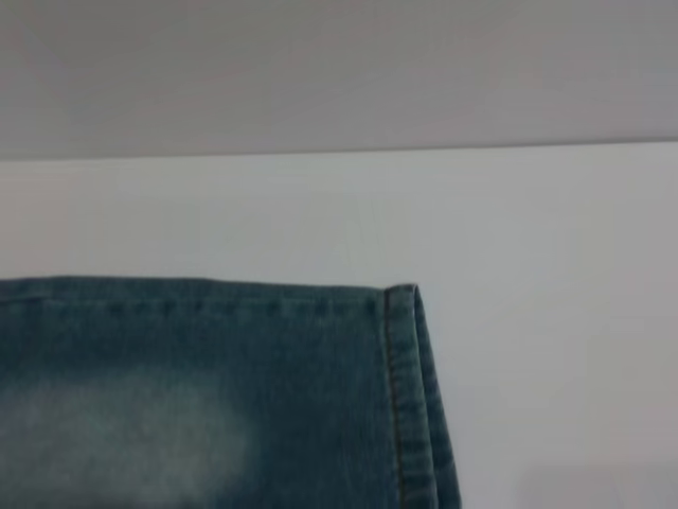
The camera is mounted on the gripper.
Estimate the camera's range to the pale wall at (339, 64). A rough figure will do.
404 mm
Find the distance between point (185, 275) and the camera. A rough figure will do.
387 mm
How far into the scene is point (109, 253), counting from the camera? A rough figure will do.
403 mm
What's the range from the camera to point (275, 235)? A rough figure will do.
407 mm
